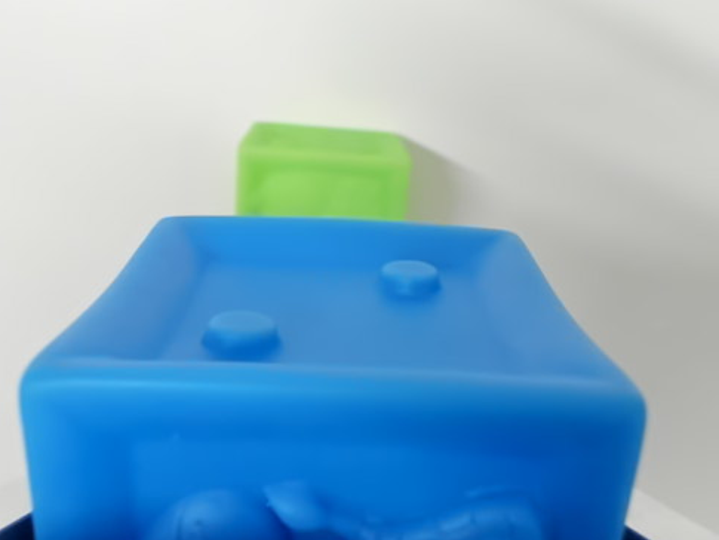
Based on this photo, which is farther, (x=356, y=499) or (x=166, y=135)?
(x=166, y=135)

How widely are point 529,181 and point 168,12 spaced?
0.476 ft

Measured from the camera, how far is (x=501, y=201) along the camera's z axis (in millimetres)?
285

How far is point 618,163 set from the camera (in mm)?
281

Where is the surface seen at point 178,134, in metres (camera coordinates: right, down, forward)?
(-0.067, -0.050, 0.273)

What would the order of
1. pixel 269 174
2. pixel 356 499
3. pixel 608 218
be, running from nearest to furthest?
1. pixel 356 499
2. pixel 269 174
3. pixel 608 218

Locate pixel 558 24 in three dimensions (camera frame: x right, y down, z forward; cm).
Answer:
(7.0, -8.7, 26.5)

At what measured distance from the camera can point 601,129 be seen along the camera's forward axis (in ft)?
0.910

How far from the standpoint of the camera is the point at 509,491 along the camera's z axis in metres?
0.057

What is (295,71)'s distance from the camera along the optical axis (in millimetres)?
268

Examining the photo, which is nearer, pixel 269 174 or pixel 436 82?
pixel 269 174

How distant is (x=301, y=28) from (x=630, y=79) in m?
0.120

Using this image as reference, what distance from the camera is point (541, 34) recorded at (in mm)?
266

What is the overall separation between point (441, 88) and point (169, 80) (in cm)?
9.8

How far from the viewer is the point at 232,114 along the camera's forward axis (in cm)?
27.2

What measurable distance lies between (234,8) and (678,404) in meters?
0.233

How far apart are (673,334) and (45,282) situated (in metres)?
0.247

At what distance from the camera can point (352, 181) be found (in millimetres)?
229

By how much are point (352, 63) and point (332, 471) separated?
0.753 feet

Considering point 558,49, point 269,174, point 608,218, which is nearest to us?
point 269,174

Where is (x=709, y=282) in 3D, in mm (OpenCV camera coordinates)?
(135, 5, 297)

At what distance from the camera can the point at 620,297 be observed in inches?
11.73
